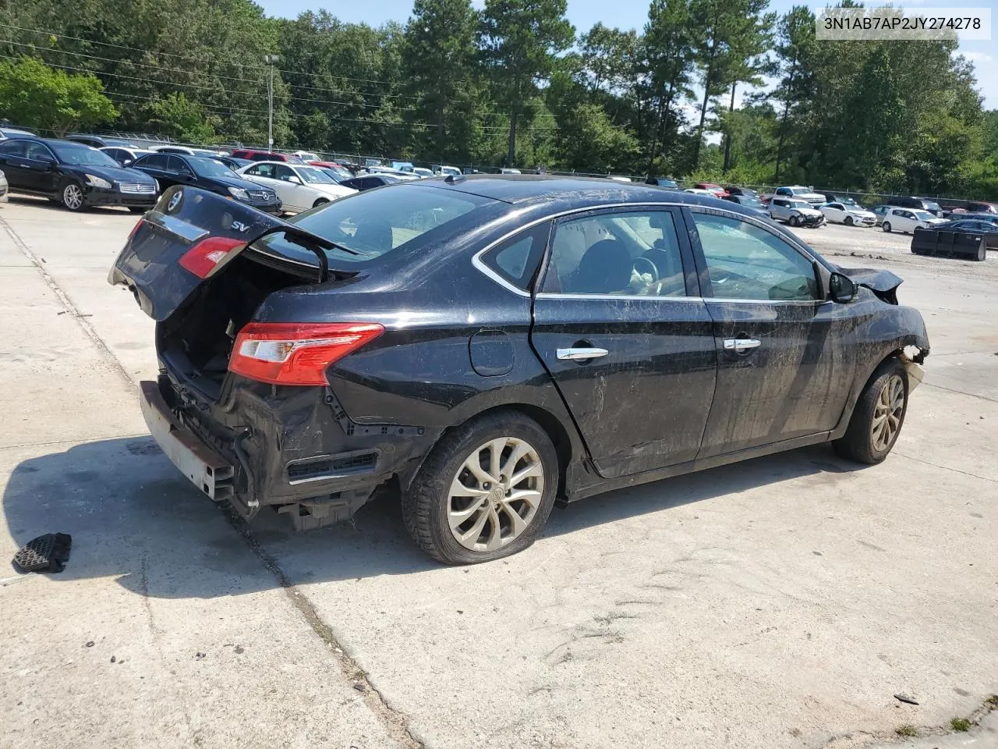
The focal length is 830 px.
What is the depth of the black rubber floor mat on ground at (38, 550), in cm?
338.7
